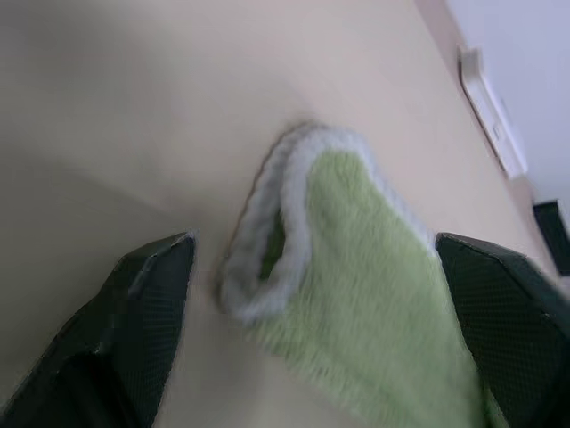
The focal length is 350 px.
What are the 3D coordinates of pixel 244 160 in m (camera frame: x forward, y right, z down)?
(0.116, -0.013, -0.018)

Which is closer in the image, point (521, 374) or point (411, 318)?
point (521, 374)

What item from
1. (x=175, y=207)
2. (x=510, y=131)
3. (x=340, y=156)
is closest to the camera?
(x=175, y=207)

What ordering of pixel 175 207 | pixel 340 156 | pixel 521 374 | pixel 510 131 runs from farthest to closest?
pixel 510 131 > pixel 340 156 > pixel 175 207 > pixel 521 374

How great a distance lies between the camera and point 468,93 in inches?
17.76

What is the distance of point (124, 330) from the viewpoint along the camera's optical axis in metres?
0.061

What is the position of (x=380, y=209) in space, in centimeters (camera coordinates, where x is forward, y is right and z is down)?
(16.3, 4.5, -0.2)

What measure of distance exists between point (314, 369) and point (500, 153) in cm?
51.7

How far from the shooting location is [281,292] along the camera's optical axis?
0.103 metres

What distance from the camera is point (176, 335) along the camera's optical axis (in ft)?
0.260

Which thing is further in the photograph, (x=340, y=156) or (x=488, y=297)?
(x=340, y=156)

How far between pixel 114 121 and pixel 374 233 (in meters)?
0.111

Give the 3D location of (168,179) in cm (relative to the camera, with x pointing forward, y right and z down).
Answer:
(9.5, -3.1, -1.0)

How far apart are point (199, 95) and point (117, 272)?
0.063 metres

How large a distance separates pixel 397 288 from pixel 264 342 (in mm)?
86

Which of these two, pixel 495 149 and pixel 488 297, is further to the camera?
pixel 495 149

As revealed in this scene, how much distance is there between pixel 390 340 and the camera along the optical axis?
150 millimetres

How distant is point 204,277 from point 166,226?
1.7 cm

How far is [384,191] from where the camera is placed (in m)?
0.168

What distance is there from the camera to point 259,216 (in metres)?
0.113

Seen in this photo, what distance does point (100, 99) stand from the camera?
0.280ft

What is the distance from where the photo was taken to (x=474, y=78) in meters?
0.436

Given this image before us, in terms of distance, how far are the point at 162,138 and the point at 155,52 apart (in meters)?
0.026
